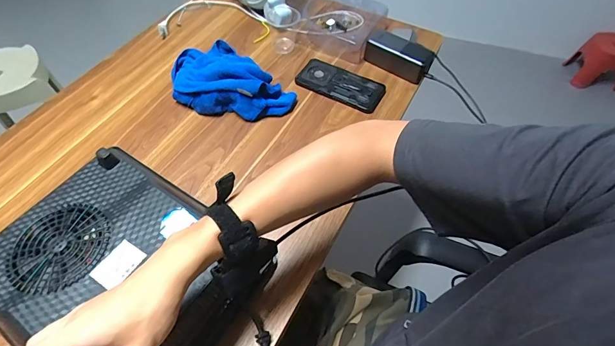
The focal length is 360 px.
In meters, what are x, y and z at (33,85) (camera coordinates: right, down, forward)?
(-0.880, -0.283, 1.105)

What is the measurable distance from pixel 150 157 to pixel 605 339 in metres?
0.589

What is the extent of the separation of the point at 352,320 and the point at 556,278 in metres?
0.419

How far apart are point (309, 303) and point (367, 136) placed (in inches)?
16.80

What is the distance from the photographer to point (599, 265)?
0.237 metres

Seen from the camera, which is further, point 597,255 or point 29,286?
point 29,286

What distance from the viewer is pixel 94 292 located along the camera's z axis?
406 mm

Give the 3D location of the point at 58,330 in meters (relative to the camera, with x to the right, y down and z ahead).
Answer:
(-0.204, 0.129, 0.283)

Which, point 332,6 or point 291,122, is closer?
point 291,122

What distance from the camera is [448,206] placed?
1.153 feet

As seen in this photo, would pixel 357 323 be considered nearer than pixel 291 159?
No

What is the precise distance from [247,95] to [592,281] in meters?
0.530

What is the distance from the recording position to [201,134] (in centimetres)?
63.6

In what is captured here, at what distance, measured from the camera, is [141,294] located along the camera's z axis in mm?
298

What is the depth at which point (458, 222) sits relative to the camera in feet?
1.203

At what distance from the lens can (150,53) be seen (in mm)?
775

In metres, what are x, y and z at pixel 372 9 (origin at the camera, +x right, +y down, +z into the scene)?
(0.155, -0.393, 0.861)

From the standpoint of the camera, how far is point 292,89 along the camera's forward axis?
2.323 ft

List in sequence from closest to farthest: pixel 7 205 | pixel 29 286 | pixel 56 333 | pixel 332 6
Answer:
1. pixel 56 333
2. pixel 29 286
3. pixel 7 205
4. pixel 332 6

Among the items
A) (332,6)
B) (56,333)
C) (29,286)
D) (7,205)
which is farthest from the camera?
(332,6)

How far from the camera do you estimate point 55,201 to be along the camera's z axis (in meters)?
0.493

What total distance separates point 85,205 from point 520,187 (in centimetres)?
51.8

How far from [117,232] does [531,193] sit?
1.503ft
